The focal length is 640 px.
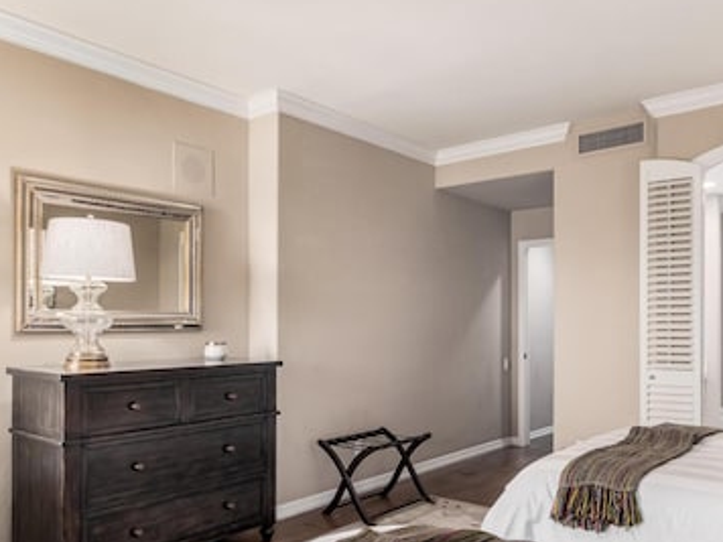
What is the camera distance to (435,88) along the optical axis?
402 cm

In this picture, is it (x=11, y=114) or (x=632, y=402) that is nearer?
(x=11, y=114)

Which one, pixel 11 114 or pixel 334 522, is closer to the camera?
pixel 11 114

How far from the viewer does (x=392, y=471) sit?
4.92 meters

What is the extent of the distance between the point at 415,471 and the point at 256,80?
2977mm

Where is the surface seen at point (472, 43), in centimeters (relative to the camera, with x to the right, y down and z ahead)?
(57, -116, 340)

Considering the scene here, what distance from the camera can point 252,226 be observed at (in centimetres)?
424

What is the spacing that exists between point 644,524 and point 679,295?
84.1 inches

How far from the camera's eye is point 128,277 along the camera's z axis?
3.02 metres

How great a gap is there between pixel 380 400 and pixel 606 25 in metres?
2.91

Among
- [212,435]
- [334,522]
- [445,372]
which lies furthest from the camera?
[445,372]

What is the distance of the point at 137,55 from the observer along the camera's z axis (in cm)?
354

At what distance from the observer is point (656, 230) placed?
4.09 metres

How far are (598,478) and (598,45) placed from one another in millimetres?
2218

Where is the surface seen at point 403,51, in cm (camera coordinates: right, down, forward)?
(22, -116, 350)

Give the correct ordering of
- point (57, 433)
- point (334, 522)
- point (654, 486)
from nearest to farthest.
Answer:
point (654, 486) < point (57, 433) < point (334, 522)

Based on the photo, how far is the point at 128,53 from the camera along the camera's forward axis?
351cm

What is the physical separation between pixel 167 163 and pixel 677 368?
3.32m

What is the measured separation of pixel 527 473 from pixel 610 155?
2.68 meters

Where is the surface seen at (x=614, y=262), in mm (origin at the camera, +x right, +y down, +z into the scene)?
(1716, -48, 4410)

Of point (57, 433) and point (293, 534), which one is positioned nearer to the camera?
point (57, 433)

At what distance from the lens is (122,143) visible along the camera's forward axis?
11.7ft

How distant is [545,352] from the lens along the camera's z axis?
7048 mm
